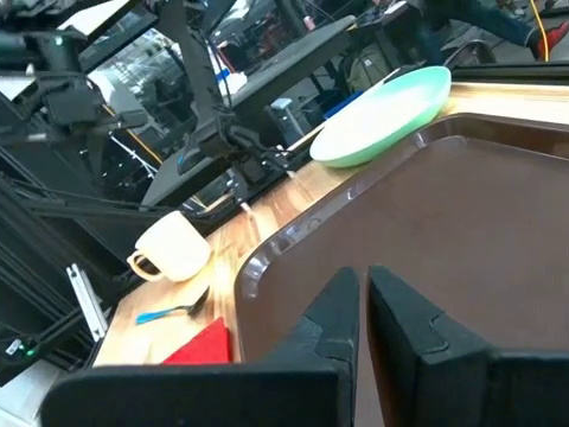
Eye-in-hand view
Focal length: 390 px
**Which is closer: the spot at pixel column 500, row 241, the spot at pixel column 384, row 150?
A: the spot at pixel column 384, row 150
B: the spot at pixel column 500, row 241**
B

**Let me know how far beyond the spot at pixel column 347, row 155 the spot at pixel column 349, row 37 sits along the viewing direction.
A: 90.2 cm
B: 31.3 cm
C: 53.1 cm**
C

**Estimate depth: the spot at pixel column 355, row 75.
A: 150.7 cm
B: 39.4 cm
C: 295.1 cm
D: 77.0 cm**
C

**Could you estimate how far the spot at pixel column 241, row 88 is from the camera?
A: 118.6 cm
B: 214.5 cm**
A

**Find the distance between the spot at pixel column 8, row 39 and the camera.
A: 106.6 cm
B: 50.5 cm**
B

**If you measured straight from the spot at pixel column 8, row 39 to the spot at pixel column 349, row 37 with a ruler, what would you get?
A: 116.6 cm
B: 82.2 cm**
B

